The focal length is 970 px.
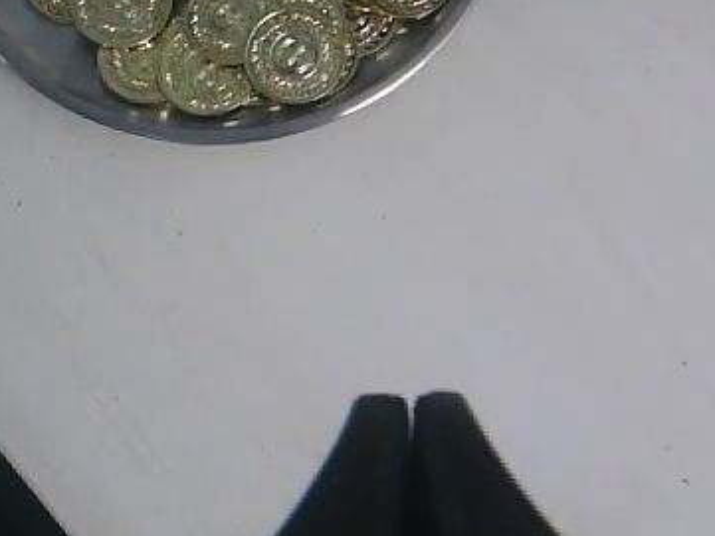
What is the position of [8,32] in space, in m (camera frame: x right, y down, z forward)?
(-0.120, -0.081, 0.339)

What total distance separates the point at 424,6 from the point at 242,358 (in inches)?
5.23

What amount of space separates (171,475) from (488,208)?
134 mm

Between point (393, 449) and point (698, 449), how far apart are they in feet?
0.784

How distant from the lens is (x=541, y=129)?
0.329 m

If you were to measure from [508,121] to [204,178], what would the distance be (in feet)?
0.345

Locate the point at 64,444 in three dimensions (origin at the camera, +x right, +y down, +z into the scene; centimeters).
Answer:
(-9.3, 5.6, 32.3)

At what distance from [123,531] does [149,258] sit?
86 millimetres

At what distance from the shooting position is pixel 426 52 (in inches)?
12.77

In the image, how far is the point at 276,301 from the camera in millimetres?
326

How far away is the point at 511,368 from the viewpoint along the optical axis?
318 mm

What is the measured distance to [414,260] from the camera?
1.066 feet

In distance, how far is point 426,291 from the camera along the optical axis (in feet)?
1.061

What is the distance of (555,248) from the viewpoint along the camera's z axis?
0.323 m

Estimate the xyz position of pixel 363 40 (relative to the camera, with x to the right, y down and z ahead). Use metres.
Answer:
(0.002, -0.078, 0.329)

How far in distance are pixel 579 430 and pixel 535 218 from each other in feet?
0.230

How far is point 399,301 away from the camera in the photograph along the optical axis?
1.061 feet

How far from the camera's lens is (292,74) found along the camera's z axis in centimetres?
32.3
